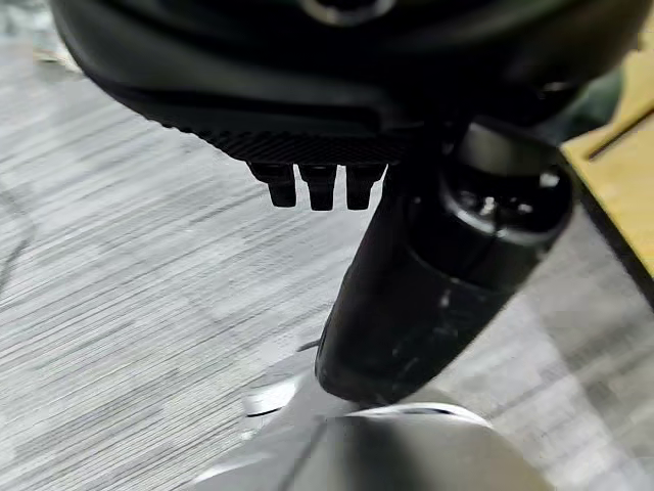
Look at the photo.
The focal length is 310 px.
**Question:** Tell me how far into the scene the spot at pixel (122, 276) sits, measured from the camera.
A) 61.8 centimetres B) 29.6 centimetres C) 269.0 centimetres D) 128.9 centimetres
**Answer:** A) 61.8 centimetres

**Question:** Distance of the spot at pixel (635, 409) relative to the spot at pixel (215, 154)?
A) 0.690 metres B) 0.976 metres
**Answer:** B) 0.976 metres

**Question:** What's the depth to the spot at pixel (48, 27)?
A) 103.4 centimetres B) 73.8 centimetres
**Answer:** B) 73.8 centimetres

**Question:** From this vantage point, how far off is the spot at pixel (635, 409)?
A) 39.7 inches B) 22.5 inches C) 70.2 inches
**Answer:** B) 22.5 inches

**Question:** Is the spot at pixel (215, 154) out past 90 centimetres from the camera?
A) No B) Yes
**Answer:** A) No

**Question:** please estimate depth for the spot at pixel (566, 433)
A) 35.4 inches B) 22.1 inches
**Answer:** B) 22.1 inches

